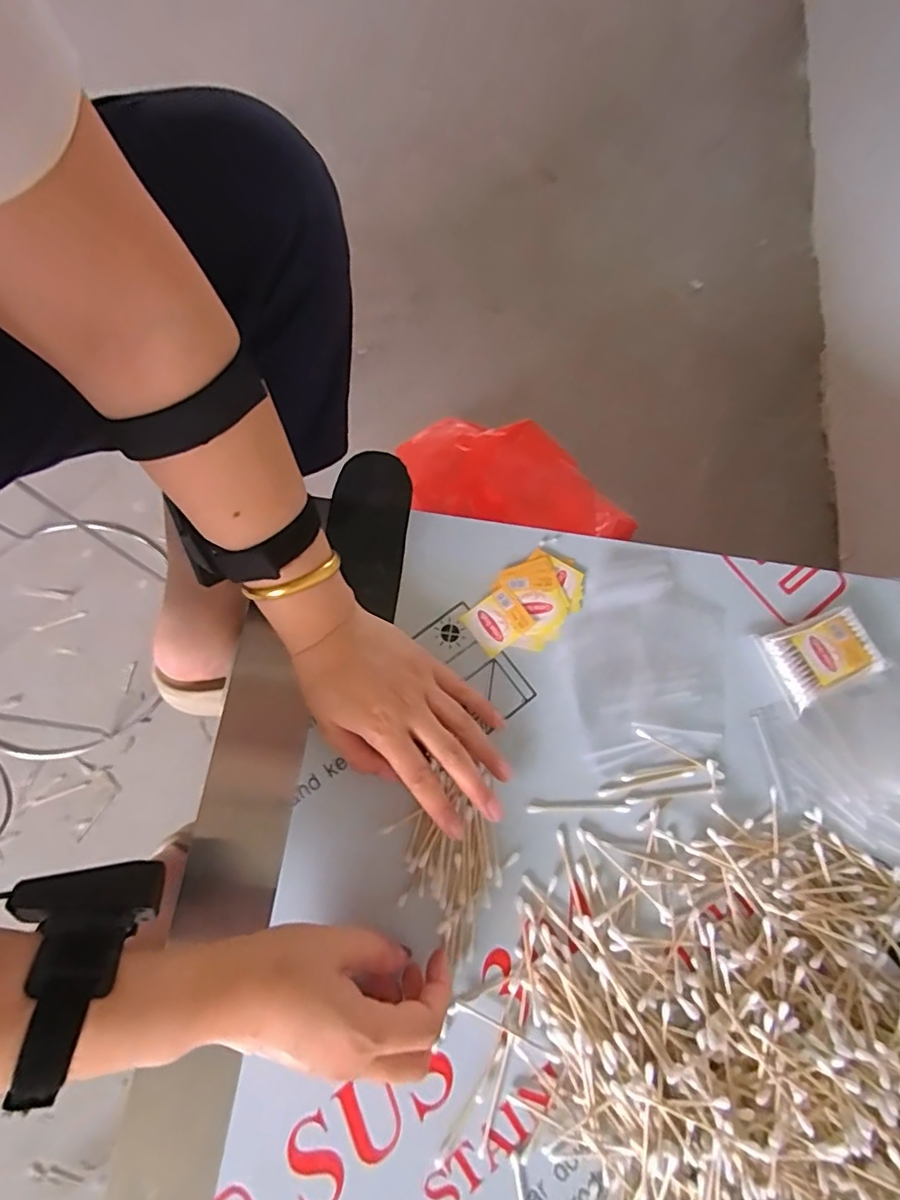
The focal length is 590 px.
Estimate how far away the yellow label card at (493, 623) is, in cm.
44.0
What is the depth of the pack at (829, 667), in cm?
44.0
